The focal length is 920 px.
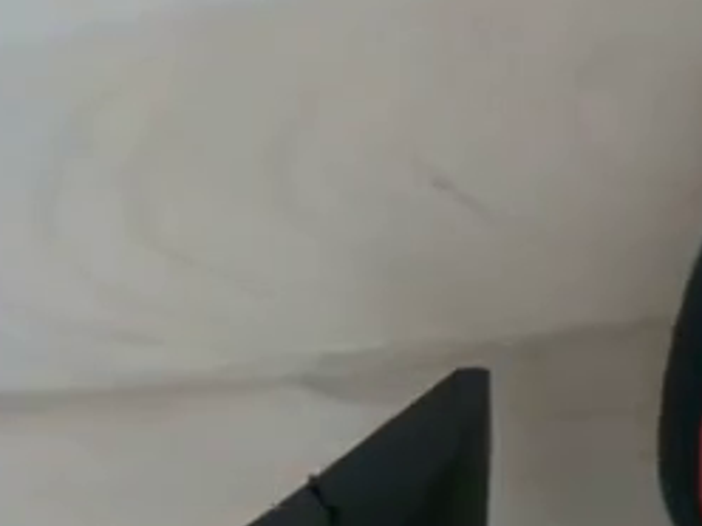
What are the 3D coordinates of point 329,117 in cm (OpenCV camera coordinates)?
(-0.2, -1.6, 10.5)

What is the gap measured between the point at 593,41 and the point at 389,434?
4.4 centimetres

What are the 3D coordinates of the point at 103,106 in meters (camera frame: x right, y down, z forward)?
(-0.028, -0.018, 0.116)

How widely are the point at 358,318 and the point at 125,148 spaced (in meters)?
0.034

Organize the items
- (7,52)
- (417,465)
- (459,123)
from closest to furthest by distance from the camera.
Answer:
(417,465) < (459,123) < (7,52)

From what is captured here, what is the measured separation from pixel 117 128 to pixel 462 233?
1.71 inches

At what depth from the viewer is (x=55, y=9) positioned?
0.379 ft

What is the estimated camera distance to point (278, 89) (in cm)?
10.6

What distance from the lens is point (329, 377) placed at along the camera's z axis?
0.112 meters

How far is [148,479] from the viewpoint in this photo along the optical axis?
0.125 m

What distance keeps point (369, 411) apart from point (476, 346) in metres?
0.016

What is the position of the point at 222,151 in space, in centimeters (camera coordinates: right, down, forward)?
(-1.4, -1.3, 11.1)

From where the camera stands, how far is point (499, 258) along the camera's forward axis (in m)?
0.100

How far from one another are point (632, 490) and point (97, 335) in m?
0.069

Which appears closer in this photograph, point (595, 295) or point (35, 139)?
point (595, 295)

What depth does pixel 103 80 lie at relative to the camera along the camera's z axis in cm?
11.5

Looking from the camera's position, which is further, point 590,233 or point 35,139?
point 35,139

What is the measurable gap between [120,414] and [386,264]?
4.2 cm

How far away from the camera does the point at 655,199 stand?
92mm

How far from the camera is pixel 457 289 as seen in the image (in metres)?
0.103

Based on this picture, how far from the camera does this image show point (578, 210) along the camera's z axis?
0.314ft

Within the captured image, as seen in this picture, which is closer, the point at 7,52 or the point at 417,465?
the point at 417,465

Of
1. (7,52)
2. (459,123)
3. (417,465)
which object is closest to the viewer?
(417,465)
